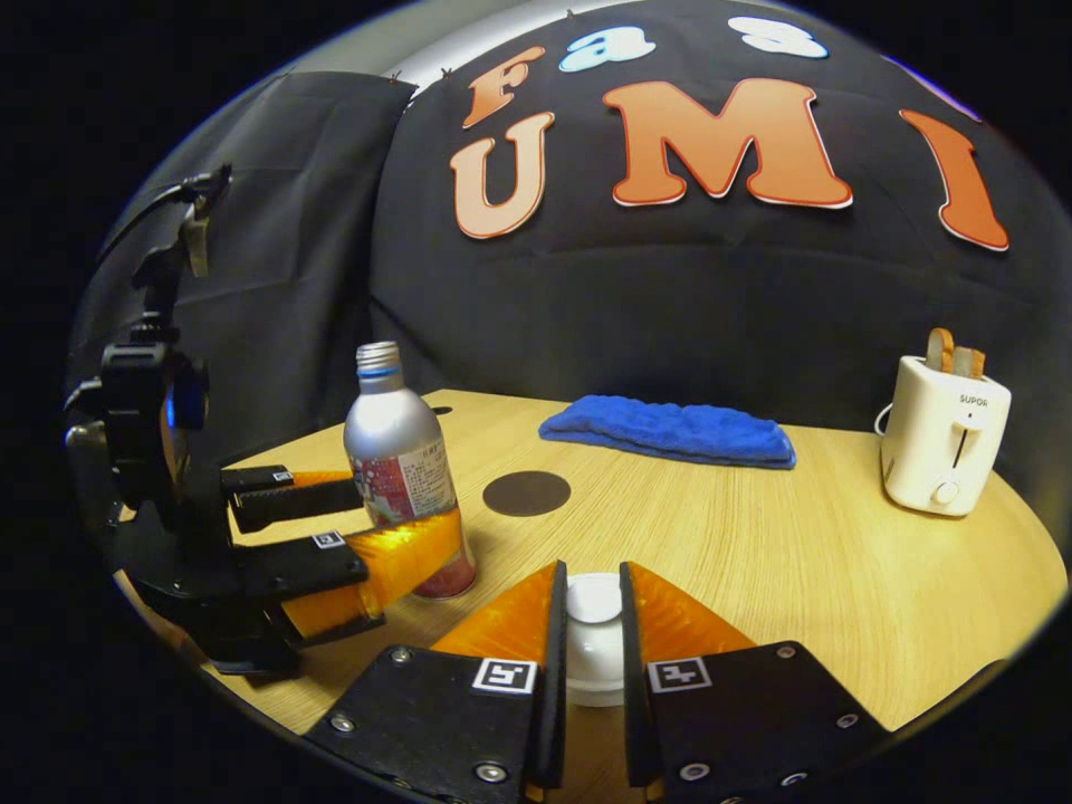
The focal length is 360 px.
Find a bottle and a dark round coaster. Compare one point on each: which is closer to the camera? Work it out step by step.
Bottle: at (401, 469), depth ≈ 17.8 cm
Dark round coaster: at (526, 493), depth ≈ 38.7 cm
Compare the depths: 17.8 < 38.7
Closer: bottle
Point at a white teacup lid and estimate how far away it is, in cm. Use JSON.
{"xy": [594, 664], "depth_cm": 9.0}
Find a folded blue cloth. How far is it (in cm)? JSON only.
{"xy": [669, 430], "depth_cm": 48.6}
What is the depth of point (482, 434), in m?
0.565
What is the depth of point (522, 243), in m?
0.604
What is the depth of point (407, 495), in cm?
18.2
